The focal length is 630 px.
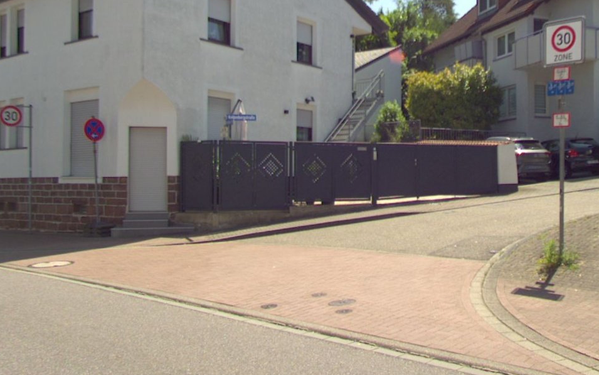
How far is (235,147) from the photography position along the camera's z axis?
55.0 ft

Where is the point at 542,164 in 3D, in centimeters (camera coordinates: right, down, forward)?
(806, -73, 2000)

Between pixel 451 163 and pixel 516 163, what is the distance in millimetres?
2095

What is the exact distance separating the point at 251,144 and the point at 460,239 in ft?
28.3

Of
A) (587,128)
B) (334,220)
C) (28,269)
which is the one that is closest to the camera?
(28,269)

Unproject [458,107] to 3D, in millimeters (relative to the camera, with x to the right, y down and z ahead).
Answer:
(6624, -3203, 25303)

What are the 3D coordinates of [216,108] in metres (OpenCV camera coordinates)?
(-2.30, -2.17, 17.88)

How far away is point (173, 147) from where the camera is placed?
54.4 feet

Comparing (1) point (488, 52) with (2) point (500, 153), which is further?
(1) point (488, 52)

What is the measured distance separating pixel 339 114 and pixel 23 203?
33.6 ft

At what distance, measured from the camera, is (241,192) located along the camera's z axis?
1601 cm

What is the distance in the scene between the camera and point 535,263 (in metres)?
8.87

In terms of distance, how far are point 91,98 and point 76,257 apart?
226 inches

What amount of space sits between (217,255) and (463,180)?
821cm

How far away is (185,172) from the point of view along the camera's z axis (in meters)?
16.4

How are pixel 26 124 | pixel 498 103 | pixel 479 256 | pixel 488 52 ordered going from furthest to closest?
pixel 488 52 > pixel 498 103 > pixel 26 124 > pixel 479 256

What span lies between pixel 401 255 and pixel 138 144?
8571 millimetres

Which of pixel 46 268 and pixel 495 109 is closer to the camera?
pixel 46 268

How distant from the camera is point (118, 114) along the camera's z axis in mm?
16462

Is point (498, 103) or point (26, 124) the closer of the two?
point (26, 124)

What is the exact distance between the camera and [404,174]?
56.0ft

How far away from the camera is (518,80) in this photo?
84.5 ft

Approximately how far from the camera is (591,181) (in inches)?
798
